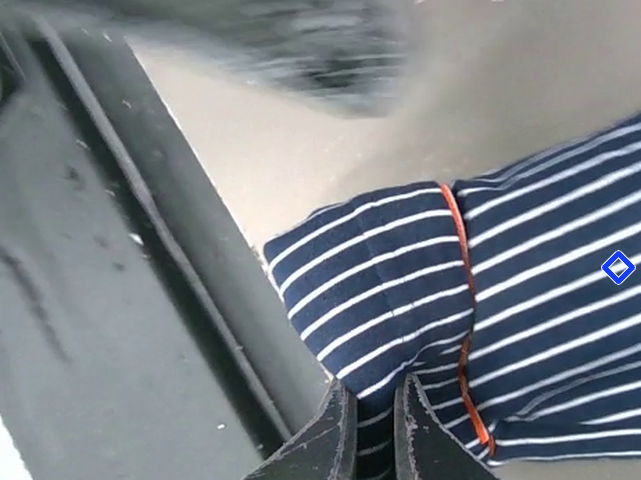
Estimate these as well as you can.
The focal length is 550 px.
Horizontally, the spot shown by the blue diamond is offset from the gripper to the right.
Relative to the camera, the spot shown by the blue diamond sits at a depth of 13.3 cm.
